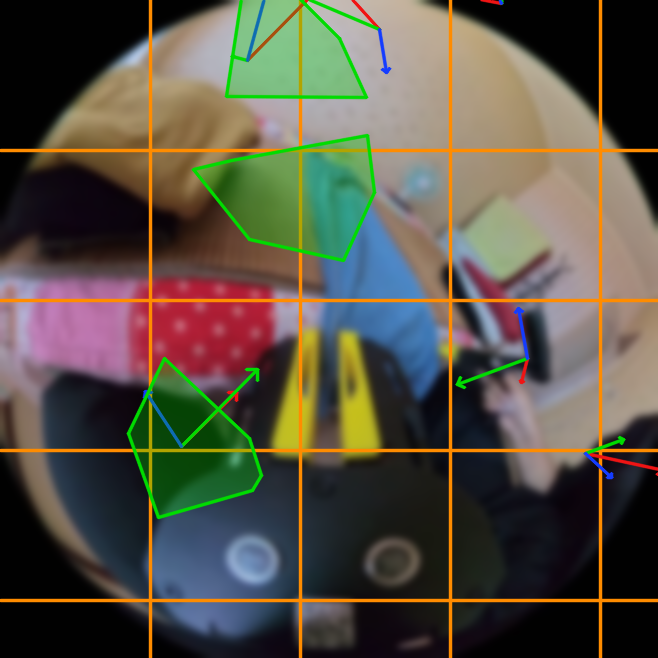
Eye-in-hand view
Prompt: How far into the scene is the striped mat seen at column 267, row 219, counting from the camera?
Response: It's roughly 9.4 inches from the lens.

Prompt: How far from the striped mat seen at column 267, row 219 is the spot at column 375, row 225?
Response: Around 13.3 inches, point to point.

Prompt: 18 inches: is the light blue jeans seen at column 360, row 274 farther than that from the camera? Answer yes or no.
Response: no

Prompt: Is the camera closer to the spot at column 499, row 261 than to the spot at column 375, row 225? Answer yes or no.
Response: no

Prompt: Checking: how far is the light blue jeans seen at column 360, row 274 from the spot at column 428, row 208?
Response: Somewhere around 83.7 inches.

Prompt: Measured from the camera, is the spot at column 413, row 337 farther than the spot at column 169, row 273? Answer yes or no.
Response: yes

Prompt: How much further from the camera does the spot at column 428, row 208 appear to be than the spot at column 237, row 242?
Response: Roughly 58.2 inches farther from the camera.

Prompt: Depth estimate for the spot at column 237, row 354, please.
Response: Maybe 6.4 inches.

